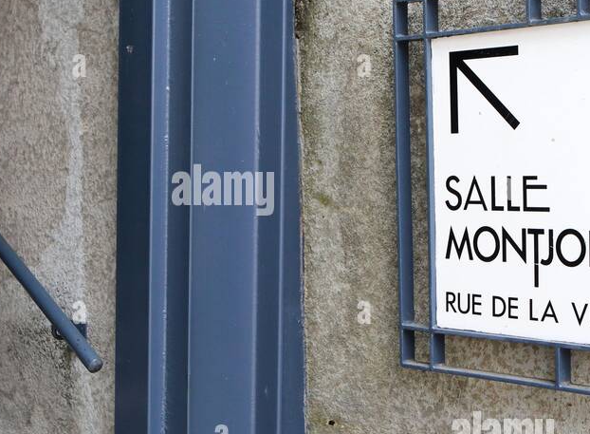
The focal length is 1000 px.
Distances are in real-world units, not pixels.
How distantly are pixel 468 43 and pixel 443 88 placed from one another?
0.10 meters

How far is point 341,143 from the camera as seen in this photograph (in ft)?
7.00

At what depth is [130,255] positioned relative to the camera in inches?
88.5

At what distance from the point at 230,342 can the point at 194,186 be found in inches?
13.8

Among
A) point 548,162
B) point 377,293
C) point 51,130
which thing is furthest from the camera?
point 51,130

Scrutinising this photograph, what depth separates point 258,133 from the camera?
2.16m

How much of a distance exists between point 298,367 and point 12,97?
1.13 metres

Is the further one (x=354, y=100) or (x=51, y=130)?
(x=51, y=130)

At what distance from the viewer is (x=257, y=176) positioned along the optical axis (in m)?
2.16

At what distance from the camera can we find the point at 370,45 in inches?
81.6

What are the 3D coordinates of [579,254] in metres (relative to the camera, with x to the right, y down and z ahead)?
(0.47, 0.06, 1.70)

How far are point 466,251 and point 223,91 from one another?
66 cm

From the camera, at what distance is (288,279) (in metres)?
2.18

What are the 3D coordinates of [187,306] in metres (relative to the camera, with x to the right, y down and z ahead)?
(-0.24, 0.20, 2.21)

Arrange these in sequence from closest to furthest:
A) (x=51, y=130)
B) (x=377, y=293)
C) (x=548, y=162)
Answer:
(x=548, y=162) → (x=377, y=293) → (x=51, y=130)

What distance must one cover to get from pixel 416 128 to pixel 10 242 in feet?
4.16

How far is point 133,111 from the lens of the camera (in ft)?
7.36

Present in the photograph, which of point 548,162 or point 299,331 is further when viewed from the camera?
point 299,331

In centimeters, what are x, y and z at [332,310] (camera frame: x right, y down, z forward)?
(8, 20, 215)

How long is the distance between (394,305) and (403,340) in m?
0.08

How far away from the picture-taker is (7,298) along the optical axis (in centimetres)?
268

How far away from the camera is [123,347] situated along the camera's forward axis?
2268mm
